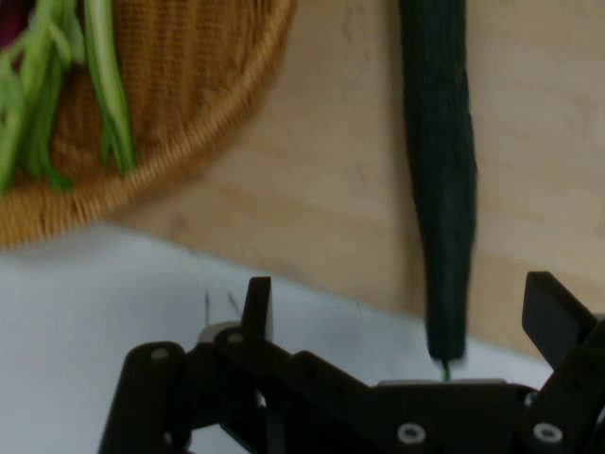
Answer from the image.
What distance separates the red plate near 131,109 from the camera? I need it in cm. I can't spot any red plate.
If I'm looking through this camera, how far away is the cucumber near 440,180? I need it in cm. 29.2cm or so.
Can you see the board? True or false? true
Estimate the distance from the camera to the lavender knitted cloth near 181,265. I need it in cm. This image doesn't seem to have a lavender knitted cloth in it.
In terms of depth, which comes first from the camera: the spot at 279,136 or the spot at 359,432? The spot at 359,432 is in front.
